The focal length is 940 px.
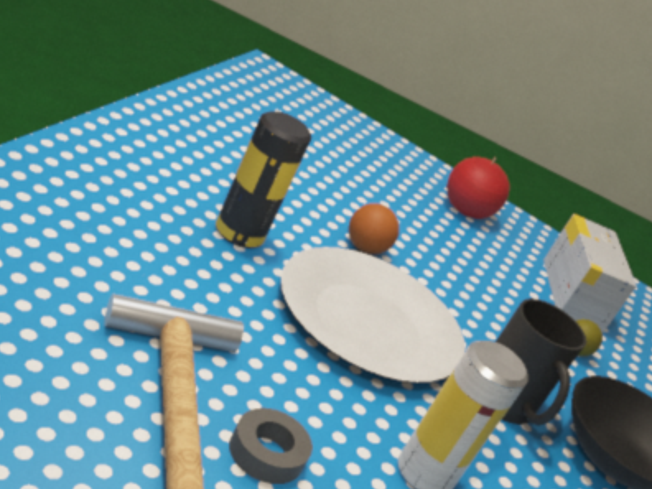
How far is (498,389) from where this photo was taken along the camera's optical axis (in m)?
0.702

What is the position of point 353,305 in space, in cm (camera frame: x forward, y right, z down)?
(94.8, 2.7, 6.1)

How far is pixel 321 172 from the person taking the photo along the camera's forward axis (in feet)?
3.848

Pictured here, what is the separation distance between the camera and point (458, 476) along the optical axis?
2.488 ft

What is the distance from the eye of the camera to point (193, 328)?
2.588 ft

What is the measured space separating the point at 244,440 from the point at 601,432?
0.419 meters

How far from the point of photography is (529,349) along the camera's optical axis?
859 millimetres

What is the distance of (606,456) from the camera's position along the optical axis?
849 mm

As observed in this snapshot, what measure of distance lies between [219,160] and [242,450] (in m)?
0.462

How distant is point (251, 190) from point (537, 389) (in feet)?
1.096

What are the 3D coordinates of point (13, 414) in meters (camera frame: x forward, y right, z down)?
(0.668, -0.216, 0.118)

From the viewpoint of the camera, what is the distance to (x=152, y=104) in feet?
3.716

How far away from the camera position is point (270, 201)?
36.61 inches

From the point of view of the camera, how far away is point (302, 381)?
823 millimetres

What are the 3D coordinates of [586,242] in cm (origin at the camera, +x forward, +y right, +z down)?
(113.6, 31.9, -0.2)
